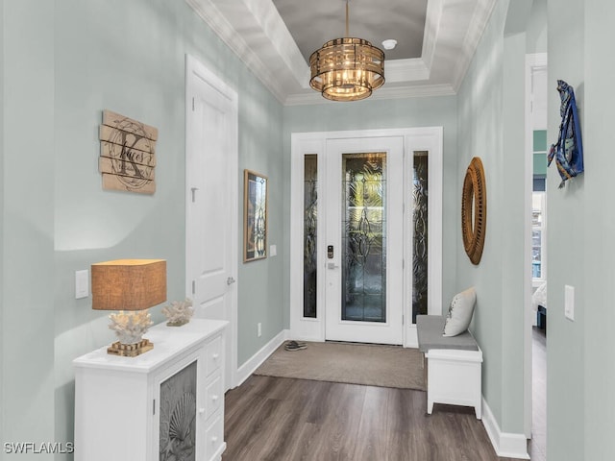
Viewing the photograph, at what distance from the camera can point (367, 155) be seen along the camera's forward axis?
4.72m

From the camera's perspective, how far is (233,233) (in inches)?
134

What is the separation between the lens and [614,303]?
1086mm

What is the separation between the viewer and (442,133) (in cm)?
451

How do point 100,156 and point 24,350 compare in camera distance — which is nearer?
point 24,350

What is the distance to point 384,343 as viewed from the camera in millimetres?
4680

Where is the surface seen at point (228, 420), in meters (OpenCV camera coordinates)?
(-0.55, 1.31, 2.86)

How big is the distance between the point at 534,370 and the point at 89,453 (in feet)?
12.3

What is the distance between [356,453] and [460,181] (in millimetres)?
2821

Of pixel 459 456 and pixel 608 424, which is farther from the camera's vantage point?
pixel 459 456

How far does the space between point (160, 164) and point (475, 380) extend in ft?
8.33

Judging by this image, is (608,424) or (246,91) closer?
(608,424)

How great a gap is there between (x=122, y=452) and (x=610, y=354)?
1.69 metres

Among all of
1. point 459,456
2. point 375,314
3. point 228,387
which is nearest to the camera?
point 459,456

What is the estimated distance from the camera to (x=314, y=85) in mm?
3385

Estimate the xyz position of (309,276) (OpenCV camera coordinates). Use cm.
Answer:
(3, 54, 486)

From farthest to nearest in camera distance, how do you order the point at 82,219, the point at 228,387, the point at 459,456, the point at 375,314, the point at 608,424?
the point at 375,314 → the point at 228,387 → the point at 459,456 → the point at 82,219 → the point at 608,424

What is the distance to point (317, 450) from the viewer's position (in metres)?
2.48

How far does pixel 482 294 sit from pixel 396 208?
178cm

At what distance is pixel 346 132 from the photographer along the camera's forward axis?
4.74 m

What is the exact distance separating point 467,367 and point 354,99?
7.47 ft

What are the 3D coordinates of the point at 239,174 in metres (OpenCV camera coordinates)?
(-0.58, -0.48, 3.57)

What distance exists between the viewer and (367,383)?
3547 mm
